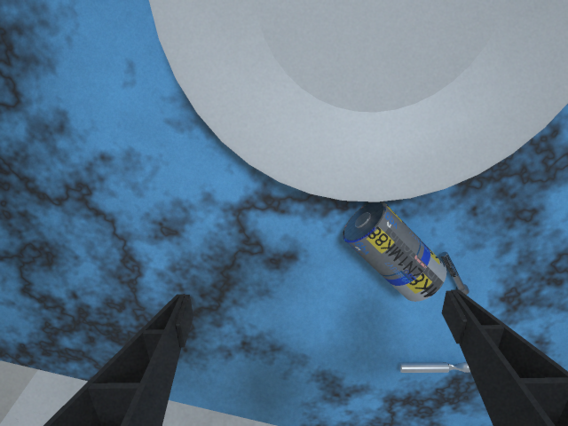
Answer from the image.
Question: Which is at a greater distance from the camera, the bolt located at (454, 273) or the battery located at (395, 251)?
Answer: the bolt

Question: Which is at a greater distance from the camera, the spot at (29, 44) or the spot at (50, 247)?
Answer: the spot at (50, 247)

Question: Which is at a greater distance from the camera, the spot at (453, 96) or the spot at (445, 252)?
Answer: the spot at (445, 252)

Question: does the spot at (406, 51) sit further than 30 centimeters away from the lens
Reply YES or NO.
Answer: NO

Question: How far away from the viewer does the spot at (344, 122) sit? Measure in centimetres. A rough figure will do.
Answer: about 23 centimeters

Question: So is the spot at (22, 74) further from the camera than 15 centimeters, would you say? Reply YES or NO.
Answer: YES

